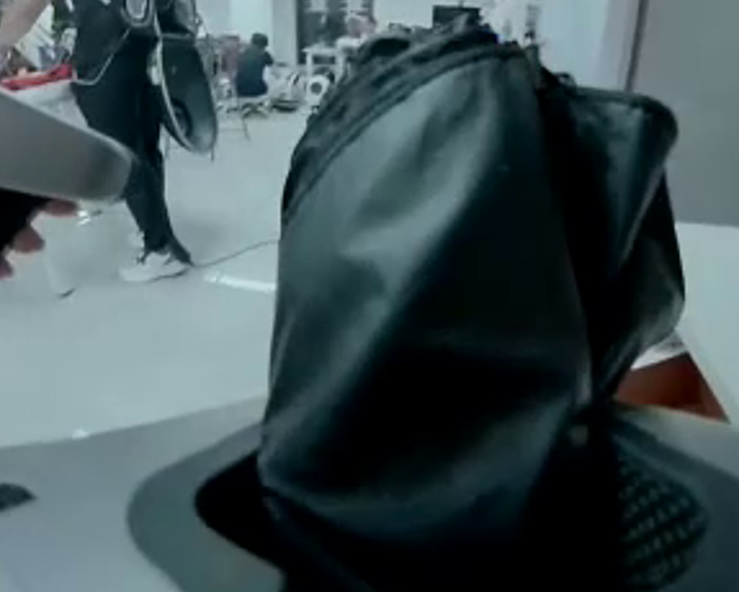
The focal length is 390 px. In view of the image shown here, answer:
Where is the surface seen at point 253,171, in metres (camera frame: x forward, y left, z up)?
(2.660, 0.843, 0.847)

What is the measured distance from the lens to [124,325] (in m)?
1.417

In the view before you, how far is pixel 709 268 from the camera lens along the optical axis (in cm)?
25.1

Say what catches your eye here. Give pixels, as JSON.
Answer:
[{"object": "umbrella", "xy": [454, 289]}]

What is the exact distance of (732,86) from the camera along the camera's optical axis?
0.317m

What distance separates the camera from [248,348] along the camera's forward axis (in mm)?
1309

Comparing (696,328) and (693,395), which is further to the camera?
(693,395)

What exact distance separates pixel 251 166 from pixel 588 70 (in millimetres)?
2698

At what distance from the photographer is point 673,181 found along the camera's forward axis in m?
0.420

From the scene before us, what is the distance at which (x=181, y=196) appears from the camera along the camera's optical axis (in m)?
2.347

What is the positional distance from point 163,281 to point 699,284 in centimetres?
178.8

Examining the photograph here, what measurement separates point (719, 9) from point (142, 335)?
1734mm

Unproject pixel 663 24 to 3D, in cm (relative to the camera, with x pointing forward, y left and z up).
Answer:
(30.2, -34.9, 31.9)

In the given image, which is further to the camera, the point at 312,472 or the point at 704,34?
the point at 704,34

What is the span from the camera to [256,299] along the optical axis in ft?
4.984

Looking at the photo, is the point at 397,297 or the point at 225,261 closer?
the point at 397,297

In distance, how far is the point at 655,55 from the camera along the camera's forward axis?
1.076 ft

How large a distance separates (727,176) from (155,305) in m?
1.765
